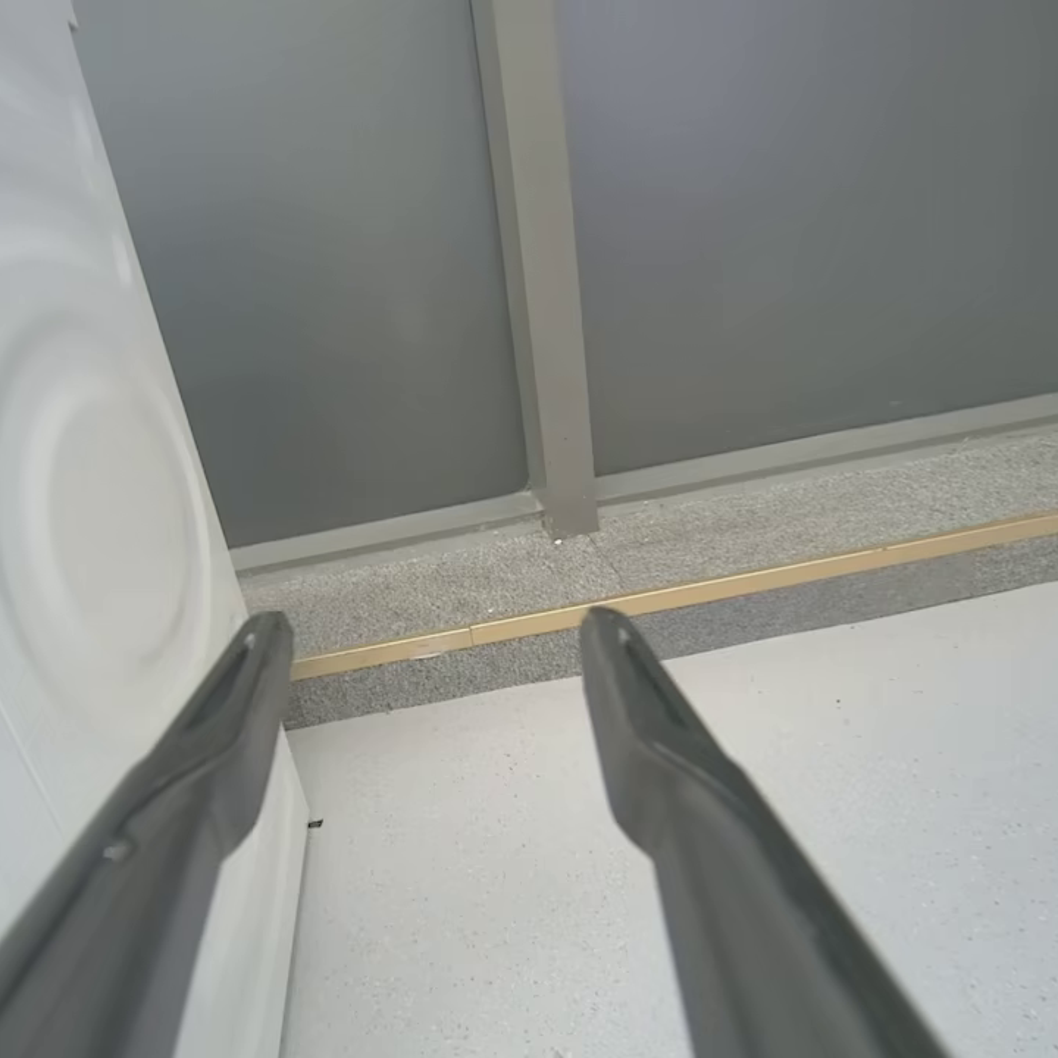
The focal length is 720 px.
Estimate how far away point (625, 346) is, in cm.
129.7
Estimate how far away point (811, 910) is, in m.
0.068
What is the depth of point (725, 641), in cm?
112.0
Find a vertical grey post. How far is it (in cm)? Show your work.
Position in the image: (535, 303)
Edges: (504, 270), (576, 263)
Apparent span = √((576 − 504)² + (270 − 263)²) = 72 px
Real span ≈ 11.3 cm
Depth = focal length × real span ÷ apparent span = 720 × 11.3 ÷ 72 = 113.0 cm
